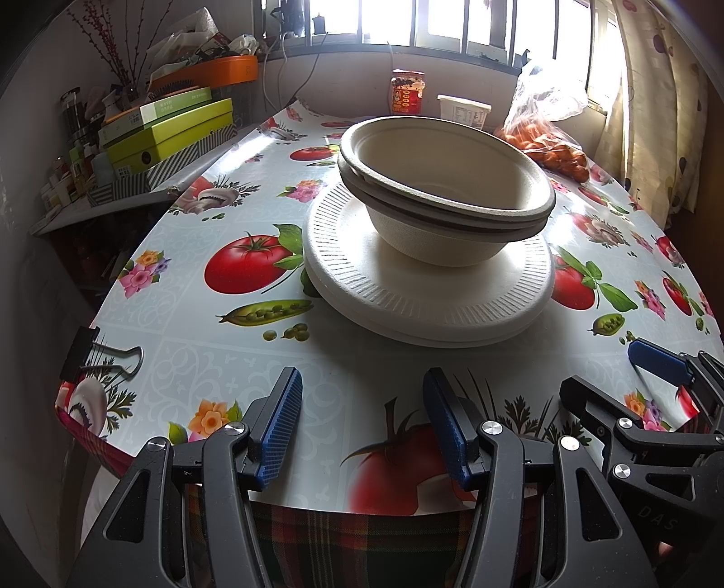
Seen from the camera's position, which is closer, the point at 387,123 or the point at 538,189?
the point at 538,189

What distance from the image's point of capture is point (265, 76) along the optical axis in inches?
21.54

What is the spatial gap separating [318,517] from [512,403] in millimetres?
104

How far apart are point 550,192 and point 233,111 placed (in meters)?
0.73

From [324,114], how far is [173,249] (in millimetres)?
626

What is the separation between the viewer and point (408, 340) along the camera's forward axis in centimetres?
13.2

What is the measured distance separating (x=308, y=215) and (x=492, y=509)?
0.603 ft

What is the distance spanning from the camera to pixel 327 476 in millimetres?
97

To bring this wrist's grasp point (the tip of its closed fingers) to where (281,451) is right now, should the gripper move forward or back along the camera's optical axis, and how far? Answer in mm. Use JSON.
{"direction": "back", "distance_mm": 45}

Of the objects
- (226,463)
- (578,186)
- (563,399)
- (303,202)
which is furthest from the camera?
(578,186)

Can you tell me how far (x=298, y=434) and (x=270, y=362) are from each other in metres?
0.04

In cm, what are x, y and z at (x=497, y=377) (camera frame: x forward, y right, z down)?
(12.7, 7.1, 3.9)

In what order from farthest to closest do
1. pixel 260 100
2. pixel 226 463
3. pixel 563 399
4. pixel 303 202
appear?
pixel 260 100 > pixel 303 202 > pixel 563 399 > pixel 226 463

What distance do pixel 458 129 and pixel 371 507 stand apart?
0.795 feet

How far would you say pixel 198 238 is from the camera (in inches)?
8.50

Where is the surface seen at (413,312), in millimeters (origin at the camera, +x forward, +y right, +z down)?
(137, 27, 5)

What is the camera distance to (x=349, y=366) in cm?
13.5

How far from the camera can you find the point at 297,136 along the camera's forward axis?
45.1 cm

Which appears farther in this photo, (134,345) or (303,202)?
(303,202)

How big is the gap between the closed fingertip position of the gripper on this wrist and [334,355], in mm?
18

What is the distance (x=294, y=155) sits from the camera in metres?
0.36

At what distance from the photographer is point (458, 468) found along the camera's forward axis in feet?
0.22

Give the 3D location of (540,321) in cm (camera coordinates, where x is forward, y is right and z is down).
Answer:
(15.2, 11.6, 1.2)

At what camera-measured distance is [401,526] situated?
8.3cm

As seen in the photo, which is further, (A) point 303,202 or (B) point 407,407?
(A) point 303,202

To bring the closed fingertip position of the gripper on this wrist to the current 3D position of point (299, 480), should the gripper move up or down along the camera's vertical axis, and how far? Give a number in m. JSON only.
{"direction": "down", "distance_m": 0.038}

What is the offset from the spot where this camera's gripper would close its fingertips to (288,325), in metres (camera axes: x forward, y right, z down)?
(0.022, -0.040, -0.022)
